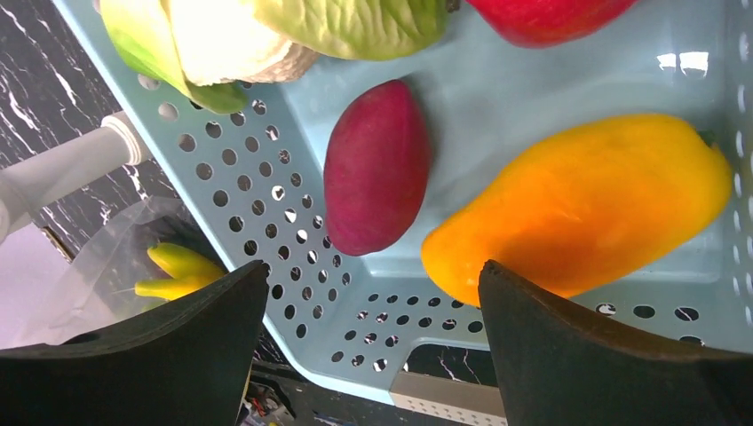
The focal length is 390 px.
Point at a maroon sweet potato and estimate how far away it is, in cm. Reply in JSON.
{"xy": [376, 169], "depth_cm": 16.3}
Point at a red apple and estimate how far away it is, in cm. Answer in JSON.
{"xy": [545, 16], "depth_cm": 8.8}
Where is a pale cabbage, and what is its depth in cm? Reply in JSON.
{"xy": [267, 36], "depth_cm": 11.4}
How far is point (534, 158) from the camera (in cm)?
14.4
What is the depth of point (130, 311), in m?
0.30
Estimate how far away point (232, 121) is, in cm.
20.2
